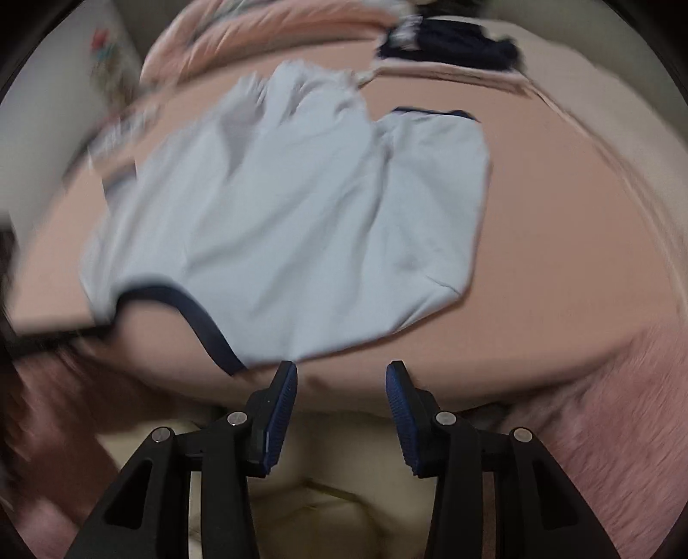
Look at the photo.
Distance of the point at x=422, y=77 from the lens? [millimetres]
roughly 252 mm
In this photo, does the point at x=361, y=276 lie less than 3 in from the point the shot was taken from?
no
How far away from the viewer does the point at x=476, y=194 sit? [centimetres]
roughly 13.3 cm
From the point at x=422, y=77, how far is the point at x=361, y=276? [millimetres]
roughly 327 mm
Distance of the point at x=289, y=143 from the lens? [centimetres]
roughly 17.0 cm
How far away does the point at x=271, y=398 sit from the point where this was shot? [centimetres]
roughly 8.3 cm
